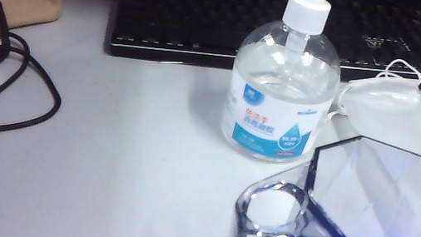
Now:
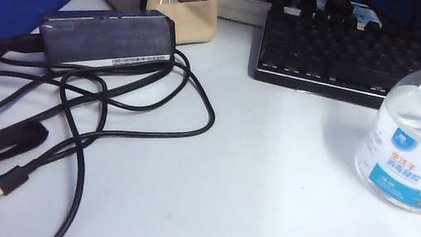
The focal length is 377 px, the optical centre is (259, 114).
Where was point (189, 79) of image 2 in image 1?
[29, 64]
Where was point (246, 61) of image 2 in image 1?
[102, 38]
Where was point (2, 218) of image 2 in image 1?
out of view
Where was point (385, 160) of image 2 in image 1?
[242, 117]
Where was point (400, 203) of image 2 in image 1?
[264, 156]
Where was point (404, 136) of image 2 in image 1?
[252, 91]
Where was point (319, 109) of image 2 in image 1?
[185, 78]
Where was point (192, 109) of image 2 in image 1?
[33, 96]
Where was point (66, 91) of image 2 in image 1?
out of view
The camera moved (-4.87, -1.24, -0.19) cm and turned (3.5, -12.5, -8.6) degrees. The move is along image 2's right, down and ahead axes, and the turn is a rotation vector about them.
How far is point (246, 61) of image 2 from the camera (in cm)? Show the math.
In image 1: (102, 38)
Lens distortion: small
Without the rotation = (102, 38) rotated by (-3.5, 12.5, 8.6) degrees = (203, 50)
Parallax in x = 203 - 246 = -43 px
Pixels from centre = 203 - 259 = -56 px
Depth = (focal length * move right - pixels from centre * move ahead) / parallax = (377 * (-4.87) - (-56) * (-0.19)) / (-43) = (-1835.99 - 10.64) / (-43) = -1846.63 / (-43) = 42.9 cm
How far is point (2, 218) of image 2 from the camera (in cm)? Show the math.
In image 1: out of view, so can't triangulate
Estimated depth ≈ 22.2 cm
